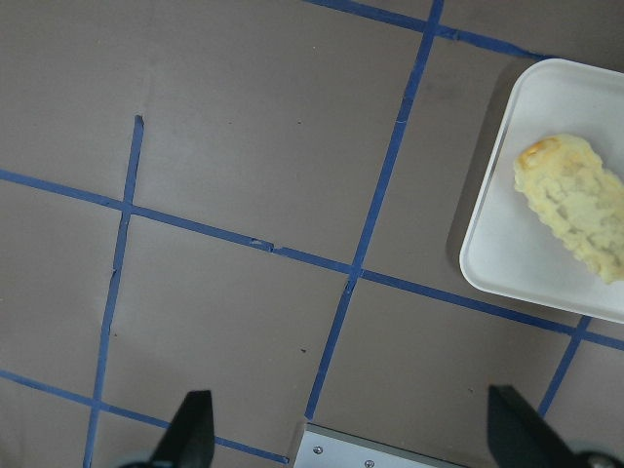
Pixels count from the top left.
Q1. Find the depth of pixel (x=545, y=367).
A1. Around 18.7 inches.

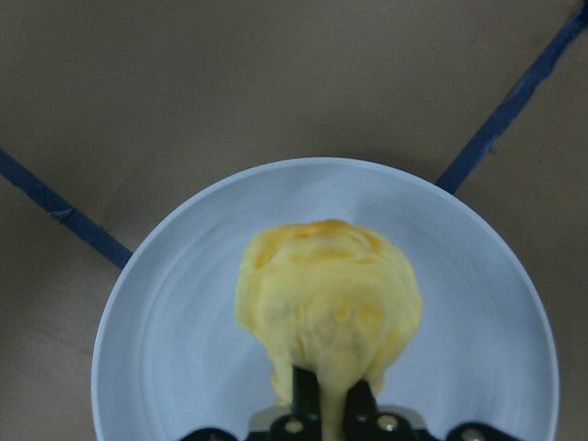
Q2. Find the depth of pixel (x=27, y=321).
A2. Around 8.9 inches.

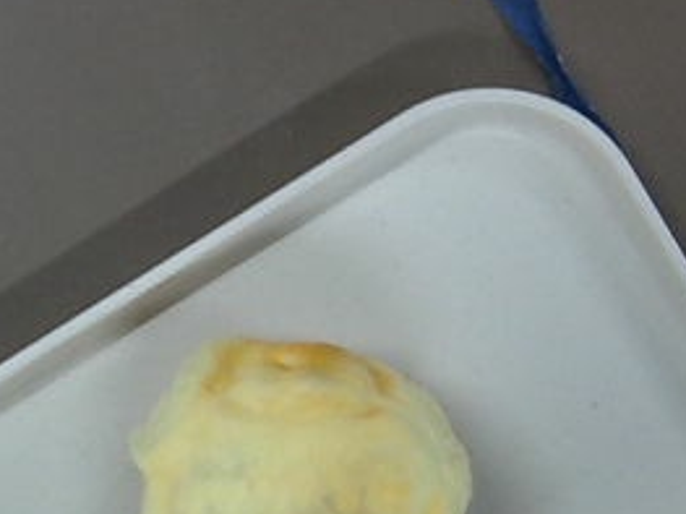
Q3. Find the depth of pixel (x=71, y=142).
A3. Around 10.2 inches.

